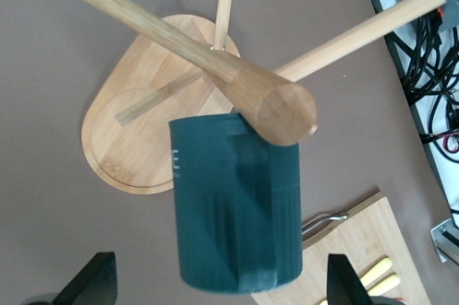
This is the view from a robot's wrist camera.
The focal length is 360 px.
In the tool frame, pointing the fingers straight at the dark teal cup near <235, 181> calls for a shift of 1 cm right and 4 cm up.
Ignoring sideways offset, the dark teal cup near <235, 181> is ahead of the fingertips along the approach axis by 2 cm.
